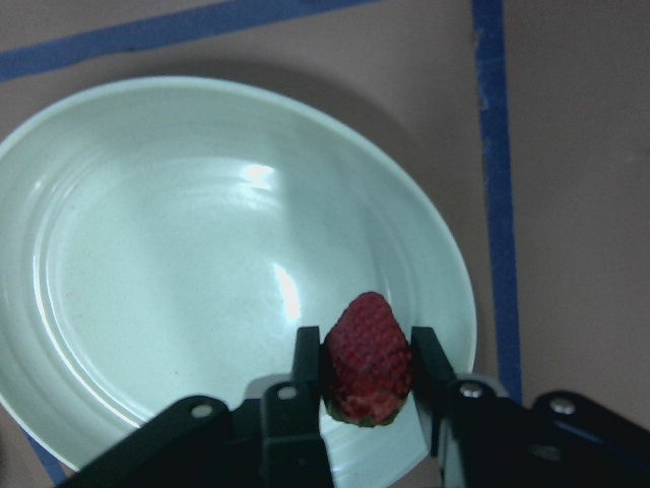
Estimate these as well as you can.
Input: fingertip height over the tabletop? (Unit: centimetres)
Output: Roughly 4.1 cm.
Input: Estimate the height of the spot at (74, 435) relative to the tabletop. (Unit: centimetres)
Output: Roughly 1.6 cm.
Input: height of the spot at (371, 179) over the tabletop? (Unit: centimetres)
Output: Roughly 1.7 cm.
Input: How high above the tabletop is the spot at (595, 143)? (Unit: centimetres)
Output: Roughly 0.0 cm.
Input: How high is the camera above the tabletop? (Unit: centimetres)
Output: Roughly 17.1 cm.
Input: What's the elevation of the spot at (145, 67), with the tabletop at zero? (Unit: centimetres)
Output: Roughly 0.0 cm.
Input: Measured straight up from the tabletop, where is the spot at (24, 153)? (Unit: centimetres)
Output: Roughly 1.7 cm.
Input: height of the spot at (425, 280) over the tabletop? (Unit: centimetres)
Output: Roughly 1.6 cm.
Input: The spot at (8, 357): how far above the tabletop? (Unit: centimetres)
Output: Roughly 1.7 cm.
